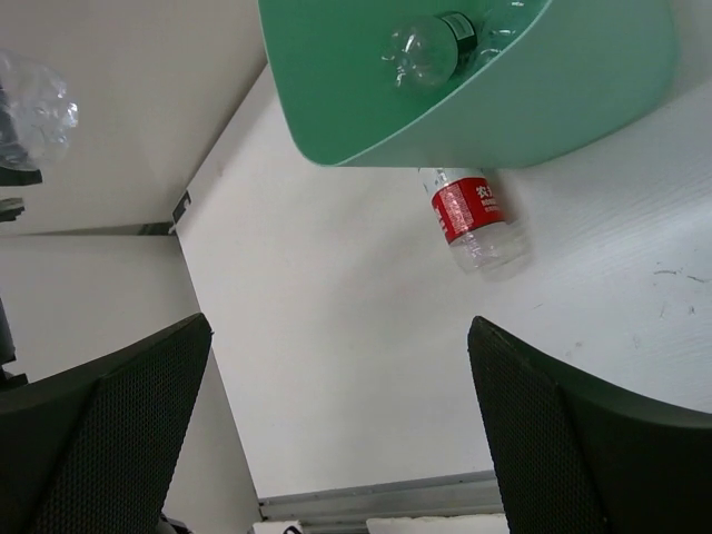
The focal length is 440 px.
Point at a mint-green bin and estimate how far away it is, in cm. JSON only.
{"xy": [592, 66], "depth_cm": 24.1}
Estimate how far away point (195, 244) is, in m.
1.003
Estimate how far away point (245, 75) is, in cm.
76.1
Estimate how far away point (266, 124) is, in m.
0.756
